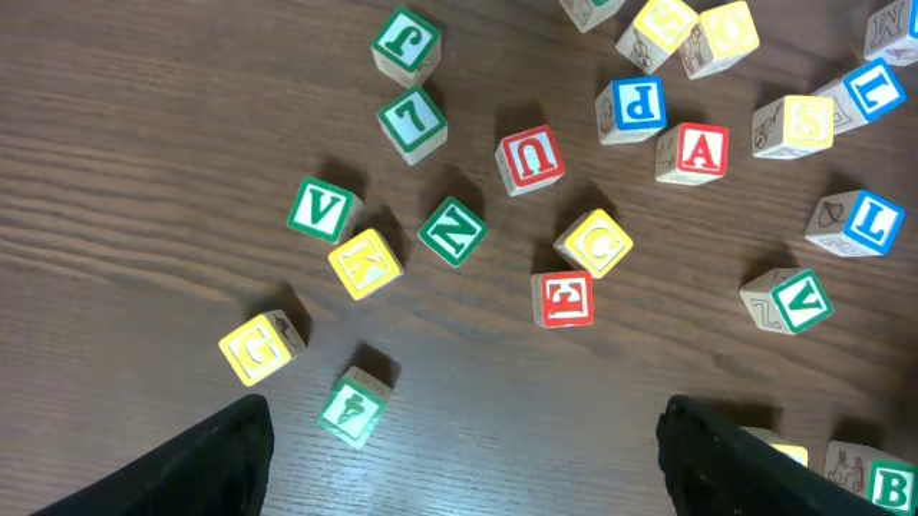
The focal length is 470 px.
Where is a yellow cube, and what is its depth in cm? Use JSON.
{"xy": [365, 263], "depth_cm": 25.8}
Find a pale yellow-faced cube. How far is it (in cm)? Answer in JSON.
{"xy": [263, 344], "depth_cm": 25.4}
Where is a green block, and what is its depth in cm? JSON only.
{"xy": [453, 231], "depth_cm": 26.0}
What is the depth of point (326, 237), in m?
0.258
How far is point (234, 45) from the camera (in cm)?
28.9
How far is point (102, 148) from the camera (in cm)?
28.3
